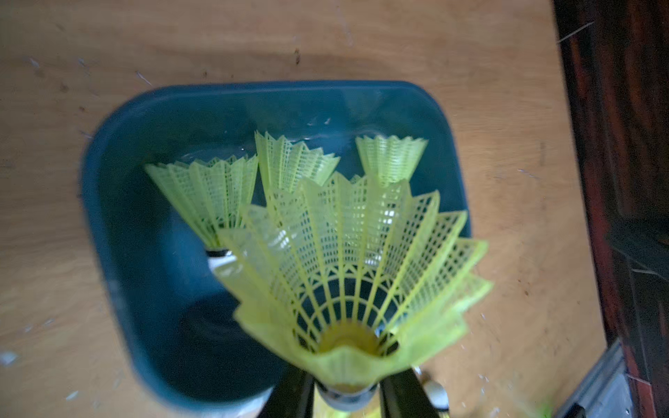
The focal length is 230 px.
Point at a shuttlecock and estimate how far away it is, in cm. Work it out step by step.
Pixel: (207, 190)
Edges: (200, 161), (209, 250)
Span in pixels = sqrt((209 - 200)^2 + (250 - 161)^2) = 89 px
Real span: about 5.3 cm
Distance = focal length * real span / span in pixels = 230 * 5.3 / 89 = 13.7 cm
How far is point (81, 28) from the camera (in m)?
0.15
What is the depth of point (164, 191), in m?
0.13
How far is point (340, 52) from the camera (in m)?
0.23
